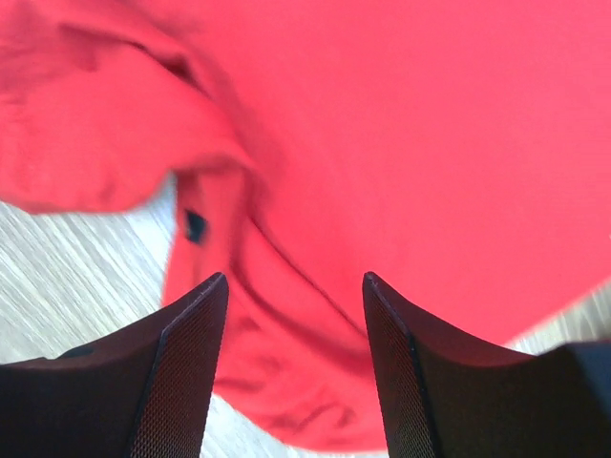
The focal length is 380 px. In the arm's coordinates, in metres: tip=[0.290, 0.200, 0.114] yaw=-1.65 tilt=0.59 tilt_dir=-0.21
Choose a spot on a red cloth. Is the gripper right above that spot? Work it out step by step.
Red cloth: at (421, 143)
Where the gripper would land: (285, 220)
Offset right in the image ≈ 0.087 m
Offset up in the image ≈ 0.047 m
Image right, in the arm's axes = (cos(yaw), sin(yaw)) = (cos(-1.65), sin(-1.65)) = (-0.079, -0.997)
Image up, in the arm's axes = (-sin(yaw), cos(yaw)) = (0.997, -0.079)
Move = offset right * image right + offset up * image up = 0.087 * (-0.079, -0.997) + 0.047 * (0.997, -0.079) = (0.040, -0.090) m
New position = tip + move = (0.290, 0.200) + (0.040, -0.090) = (0.330, 0.110) m
Length of the move = sqrt(0.040^2 + (-0.090)^2) = 0.098 m
Lined up (within 0.02 m)? 0.098 >= 0.02, so no
